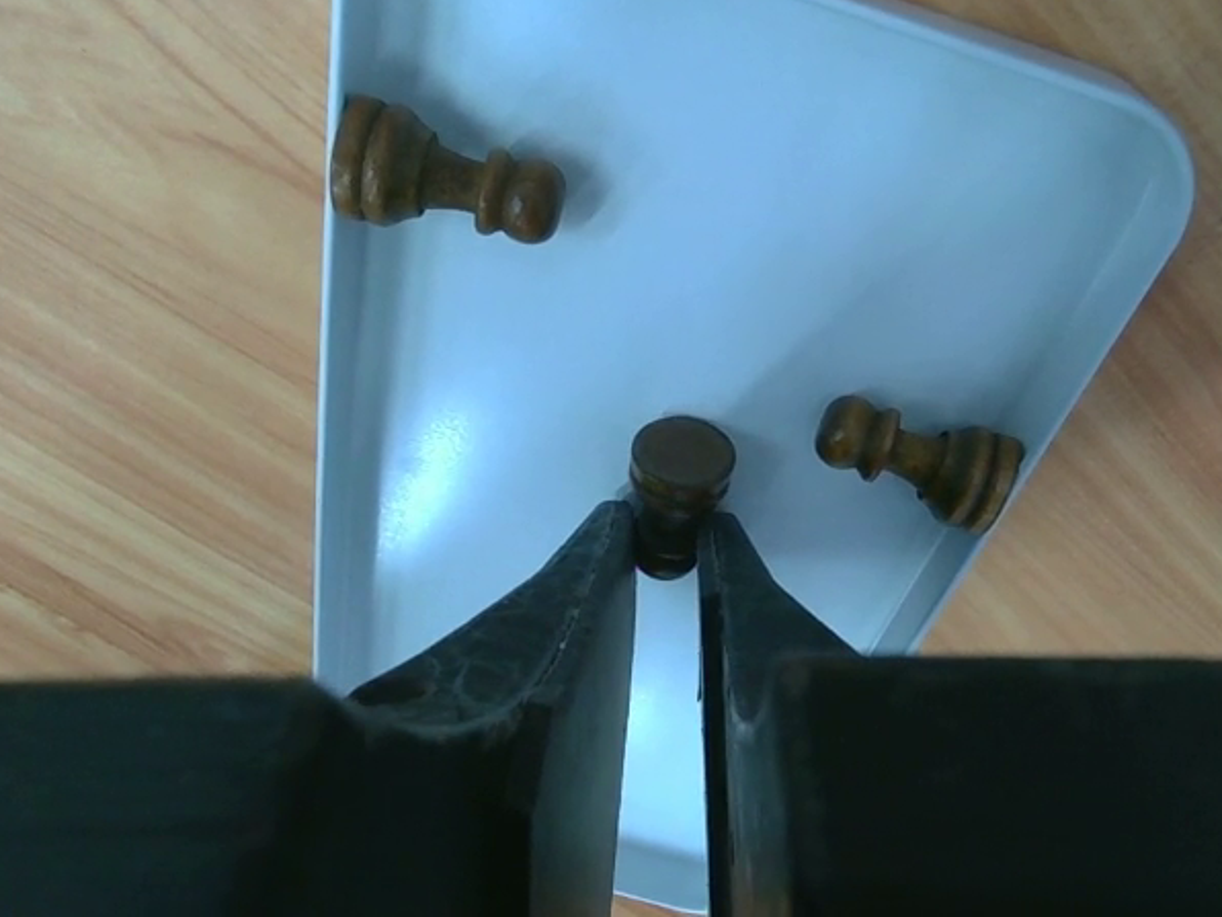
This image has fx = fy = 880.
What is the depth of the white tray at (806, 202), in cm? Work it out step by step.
Physical size ≈ 10.8 cm
Opposite edges: (324, 307), (1122, 324)
Apparent size = √((1122 − 324)² + (324 − 307)²) = 798 px
Depth = focal length × physical size ÷ apparent size = 880 × 10.8 ÷ 798 = 11.9 cm
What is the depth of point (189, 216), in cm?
12.9
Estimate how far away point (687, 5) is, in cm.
10.2
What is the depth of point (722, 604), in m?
0.097
